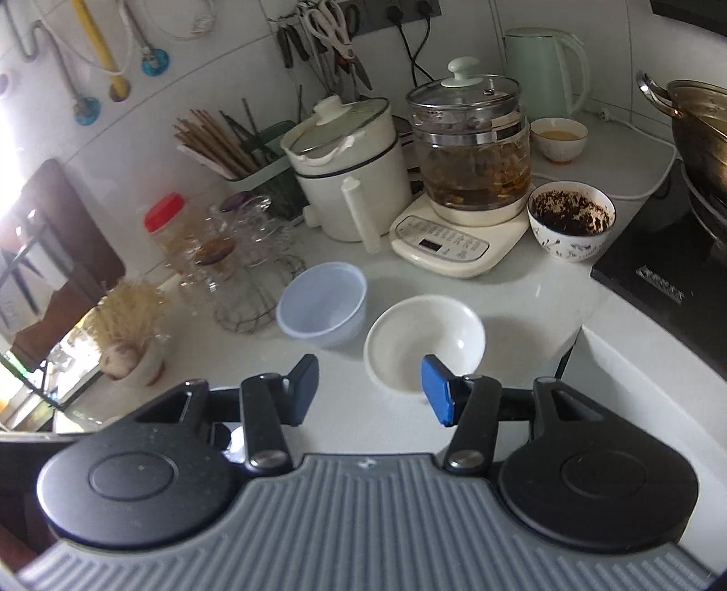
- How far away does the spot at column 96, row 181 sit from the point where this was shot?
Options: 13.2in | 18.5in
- 18.5in
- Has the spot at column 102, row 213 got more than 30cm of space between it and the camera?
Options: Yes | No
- Yes
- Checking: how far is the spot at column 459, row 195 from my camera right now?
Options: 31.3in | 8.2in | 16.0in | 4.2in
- 16.0in
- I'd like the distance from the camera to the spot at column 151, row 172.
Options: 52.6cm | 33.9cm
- 52.6cm
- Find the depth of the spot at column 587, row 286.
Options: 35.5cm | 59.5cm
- 35.5cm
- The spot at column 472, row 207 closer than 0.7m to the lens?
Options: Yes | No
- Yes
